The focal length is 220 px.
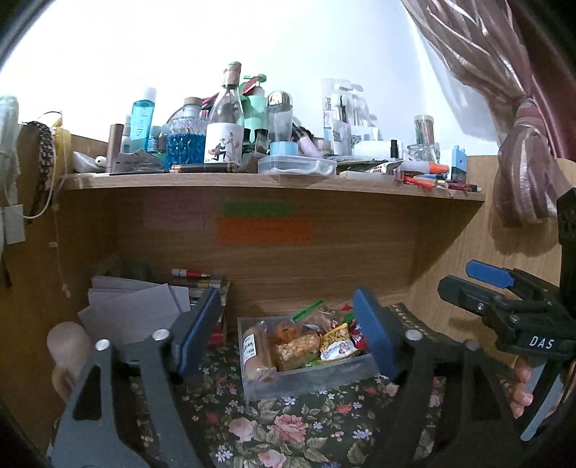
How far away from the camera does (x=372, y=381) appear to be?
316mm

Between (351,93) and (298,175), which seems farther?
(351,93)

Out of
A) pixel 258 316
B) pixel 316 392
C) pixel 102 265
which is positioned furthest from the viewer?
pixel 258 316

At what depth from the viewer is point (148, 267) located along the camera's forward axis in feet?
1.430

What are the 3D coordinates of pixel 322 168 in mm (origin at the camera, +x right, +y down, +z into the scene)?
(39, -75, 249)

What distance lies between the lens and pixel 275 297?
0.511 meters

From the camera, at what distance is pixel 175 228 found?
0.434 meters

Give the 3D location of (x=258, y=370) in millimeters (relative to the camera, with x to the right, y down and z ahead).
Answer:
(-38, 176, 243)

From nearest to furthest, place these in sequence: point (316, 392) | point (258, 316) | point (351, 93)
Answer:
point (316, 392) → point (351, 93) → point (258, 316)

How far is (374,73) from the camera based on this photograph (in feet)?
1.458

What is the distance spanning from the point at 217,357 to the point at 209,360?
19mm

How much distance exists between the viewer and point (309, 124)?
0.457m

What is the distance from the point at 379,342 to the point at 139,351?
0.096m

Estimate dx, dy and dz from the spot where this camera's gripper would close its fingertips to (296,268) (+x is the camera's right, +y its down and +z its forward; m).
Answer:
(0.019, 0.047, 0.374)

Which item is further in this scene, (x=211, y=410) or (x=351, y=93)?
(x=351, y=93)

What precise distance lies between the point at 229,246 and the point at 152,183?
0.266 m

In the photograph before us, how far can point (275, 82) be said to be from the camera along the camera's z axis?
417 millimetres

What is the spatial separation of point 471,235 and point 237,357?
0.547m

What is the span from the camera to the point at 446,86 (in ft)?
1.283

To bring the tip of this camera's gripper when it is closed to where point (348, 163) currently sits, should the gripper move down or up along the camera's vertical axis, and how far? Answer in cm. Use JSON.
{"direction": "up", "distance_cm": 13.0}

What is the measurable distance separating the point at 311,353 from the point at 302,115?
477mm

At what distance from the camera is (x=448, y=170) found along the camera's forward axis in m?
0.320

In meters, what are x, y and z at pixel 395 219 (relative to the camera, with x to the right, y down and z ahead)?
(0.276, -0.035, 0.523)

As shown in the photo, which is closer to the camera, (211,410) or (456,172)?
(211,410)

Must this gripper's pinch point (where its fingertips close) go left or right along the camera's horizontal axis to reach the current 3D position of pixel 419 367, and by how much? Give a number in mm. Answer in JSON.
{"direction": "right", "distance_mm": 46}

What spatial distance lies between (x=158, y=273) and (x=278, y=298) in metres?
0.292

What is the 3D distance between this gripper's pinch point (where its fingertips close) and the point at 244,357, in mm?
208
